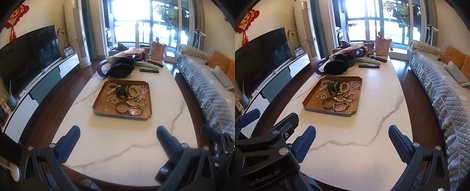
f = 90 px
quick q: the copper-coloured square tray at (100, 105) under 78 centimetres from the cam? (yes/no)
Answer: Yes
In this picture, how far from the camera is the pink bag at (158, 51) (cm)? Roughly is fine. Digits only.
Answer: 74
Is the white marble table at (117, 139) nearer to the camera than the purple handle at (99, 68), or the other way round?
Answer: white marble table
